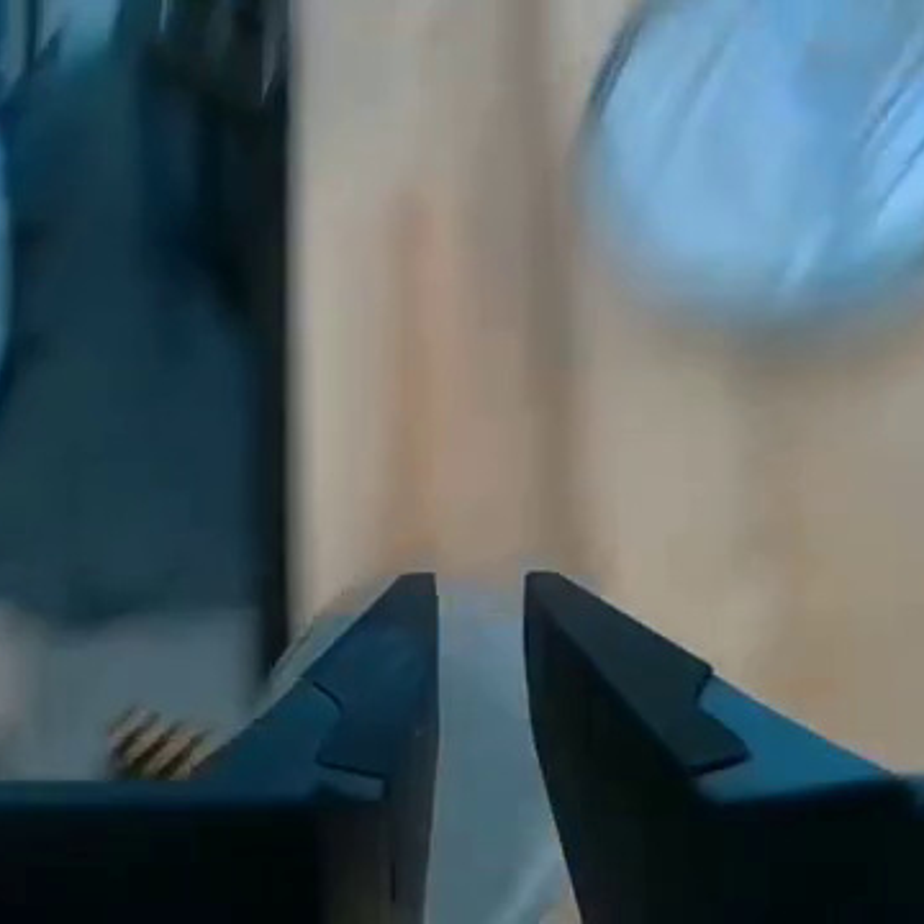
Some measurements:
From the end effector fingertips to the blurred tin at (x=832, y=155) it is 11 centimetres.
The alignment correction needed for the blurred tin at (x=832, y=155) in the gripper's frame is 7 centimetres right and 6 centimetres up.
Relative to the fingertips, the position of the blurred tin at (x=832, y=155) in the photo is higher.
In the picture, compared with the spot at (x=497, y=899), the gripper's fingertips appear higher.
